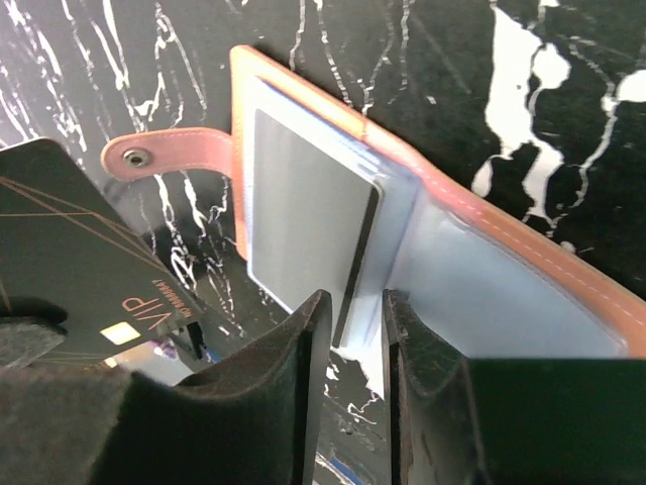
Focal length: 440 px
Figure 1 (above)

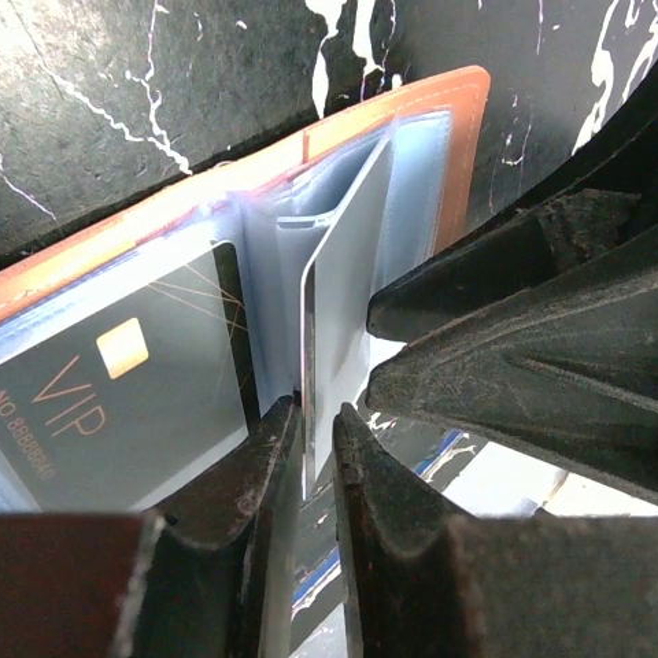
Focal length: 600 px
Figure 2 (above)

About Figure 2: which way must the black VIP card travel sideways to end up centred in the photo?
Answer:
right
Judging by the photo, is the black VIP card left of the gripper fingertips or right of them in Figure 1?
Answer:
left
